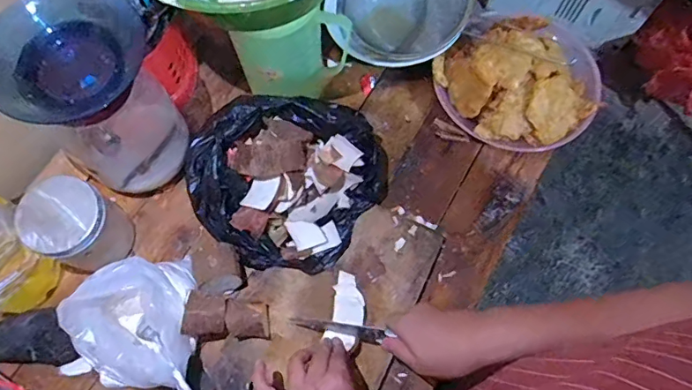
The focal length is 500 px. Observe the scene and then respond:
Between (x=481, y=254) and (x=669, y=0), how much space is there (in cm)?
126.0

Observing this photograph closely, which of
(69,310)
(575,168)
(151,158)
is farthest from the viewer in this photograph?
(575,168)

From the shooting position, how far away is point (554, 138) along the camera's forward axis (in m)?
0.649

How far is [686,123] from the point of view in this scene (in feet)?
5.286

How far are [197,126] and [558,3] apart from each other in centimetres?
139.1

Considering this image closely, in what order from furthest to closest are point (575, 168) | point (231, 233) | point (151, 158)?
point (575, 168) > point (151, 158) > point (231, 233)

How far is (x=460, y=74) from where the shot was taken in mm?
666

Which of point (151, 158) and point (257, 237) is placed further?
point (151, 158)

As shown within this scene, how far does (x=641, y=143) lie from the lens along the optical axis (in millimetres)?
1613

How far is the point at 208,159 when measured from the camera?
1.874 ft

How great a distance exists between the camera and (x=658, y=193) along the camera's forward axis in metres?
1.580

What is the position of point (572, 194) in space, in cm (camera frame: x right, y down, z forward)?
(69.8, -0.1, 154.1)

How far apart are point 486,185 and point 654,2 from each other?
1.200 m

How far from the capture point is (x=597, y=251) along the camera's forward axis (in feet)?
4.842

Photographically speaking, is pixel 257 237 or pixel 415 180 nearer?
pixel 257 237

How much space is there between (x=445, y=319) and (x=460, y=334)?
2.7 centimetres

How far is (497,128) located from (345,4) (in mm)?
266

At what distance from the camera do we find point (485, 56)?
636mm

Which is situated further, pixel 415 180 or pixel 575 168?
pixel 575 168

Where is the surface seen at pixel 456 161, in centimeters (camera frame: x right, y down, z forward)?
(14.9, -4.4, 67.5)

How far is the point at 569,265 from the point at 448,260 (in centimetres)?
98.8

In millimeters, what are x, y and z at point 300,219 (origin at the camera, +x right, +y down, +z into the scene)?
(-56, 30, 604)

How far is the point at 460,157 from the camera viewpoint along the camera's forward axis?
2.215 feet
